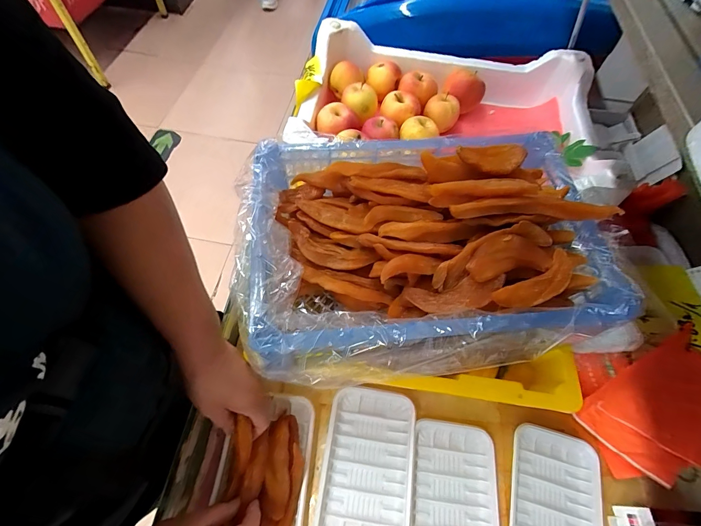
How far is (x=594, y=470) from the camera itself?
0.428 meters

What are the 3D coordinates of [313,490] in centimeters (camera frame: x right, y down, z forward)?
(-4.6, 28.2, 42.4)

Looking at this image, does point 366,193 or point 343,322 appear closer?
point 343,322

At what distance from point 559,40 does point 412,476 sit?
71.2 centimetres

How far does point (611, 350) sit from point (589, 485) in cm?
17.2

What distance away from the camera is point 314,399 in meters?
0.479

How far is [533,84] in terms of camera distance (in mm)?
622

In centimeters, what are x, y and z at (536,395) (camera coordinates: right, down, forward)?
(20.8, 14.9, 38.3)

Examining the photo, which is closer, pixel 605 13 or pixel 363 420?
pixel 363 420

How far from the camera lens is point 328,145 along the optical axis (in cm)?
44.8

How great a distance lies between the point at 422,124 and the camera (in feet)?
1.962

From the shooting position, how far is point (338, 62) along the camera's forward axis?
684mm

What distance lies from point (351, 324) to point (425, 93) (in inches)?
20.08

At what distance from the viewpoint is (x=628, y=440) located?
16.97 inches

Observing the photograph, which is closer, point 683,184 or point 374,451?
point 374,451

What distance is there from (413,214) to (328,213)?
10.9 cm

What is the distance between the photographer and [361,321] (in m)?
0.326

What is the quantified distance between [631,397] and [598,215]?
10.86 inches

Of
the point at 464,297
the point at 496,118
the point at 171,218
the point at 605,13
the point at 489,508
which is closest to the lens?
the point at 171,218

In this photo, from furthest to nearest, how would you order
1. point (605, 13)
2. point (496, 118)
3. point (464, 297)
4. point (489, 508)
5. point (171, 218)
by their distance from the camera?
point (496, 118) → point (605, 13) → point (489, 508) → point (464, 297) → point (171, 218)

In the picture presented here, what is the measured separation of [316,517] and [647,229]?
0.669 m

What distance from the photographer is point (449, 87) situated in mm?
634

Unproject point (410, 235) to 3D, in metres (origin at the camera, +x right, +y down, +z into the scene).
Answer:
(0.072, -0.033, 0.409)
